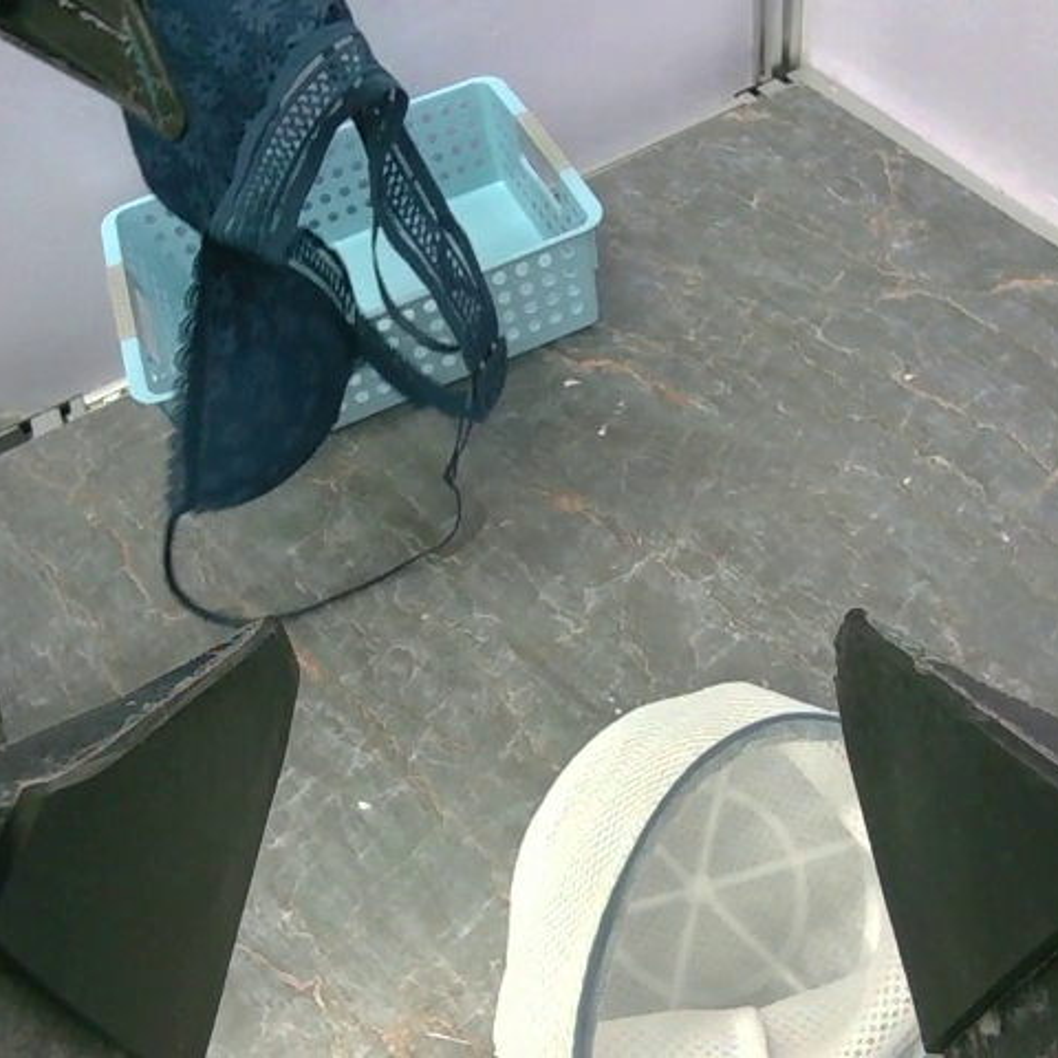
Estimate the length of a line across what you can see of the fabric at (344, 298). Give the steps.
True span ≈ 13.4 cm
Opposite edges: (191, 312), (485, 287)
Span in the image = sqrt((485 - 191)^2 + (312 - 287)^2) = 295 px
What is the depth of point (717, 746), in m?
0.310
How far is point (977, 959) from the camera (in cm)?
9.9
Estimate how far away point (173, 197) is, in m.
0.390
